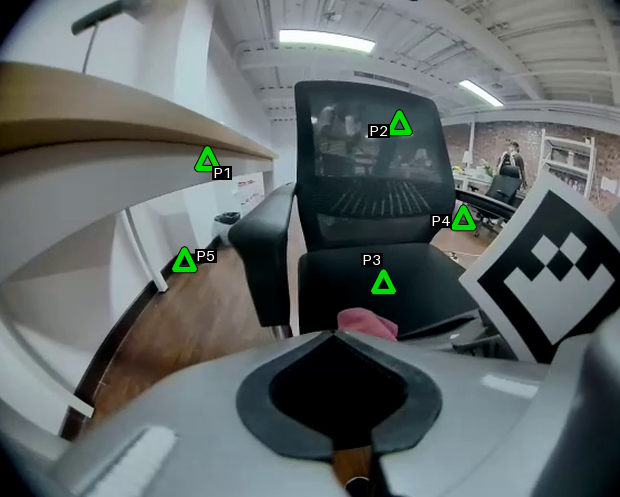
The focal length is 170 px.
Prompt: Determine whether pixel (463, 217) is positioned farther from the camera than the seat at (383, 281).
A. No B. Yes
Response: B.

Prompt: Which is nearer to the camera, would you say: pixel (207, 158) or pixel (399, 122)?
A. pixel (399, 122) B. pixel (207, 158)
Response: B.

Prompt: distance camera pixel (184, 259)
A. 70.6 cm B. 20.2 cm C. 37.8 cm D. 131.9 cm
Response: D.

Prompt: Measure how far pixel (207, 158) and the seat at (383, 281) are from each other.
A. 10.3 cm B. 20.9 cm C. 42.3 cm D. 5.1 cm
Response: C.

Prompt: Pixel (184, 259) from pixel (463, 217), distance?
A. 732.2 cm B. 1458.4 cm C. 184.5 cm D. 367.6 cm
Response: D.

